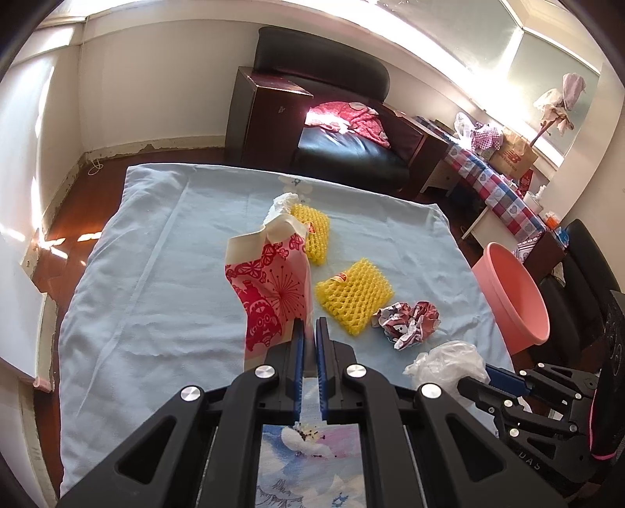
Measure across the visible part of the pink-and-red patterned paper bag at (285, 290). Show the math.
Actual size ≈ 3.7 cm
Edges: (237, 294), (311, 288)
Apparent size = √((311 − 237)² + (294 − 288)²) = 74 px
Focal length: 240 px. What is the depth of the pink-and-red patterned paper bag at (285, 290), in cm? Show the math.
Distance = focal length × actual size ÷ apparent size = 240 × 3.7 ÷ 74 = 12.0 cm
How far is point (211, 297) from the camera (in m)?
0.199
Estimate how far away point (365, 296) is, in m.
0.235
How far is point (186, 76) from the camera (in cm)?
83.7
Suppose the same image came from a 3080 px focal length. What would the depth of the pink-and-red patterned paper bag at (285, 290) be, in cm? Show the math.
Distance = focal length × actual size ÷ apparent size = 3080 × 3.7 ÷ 74 = 154.0 cm
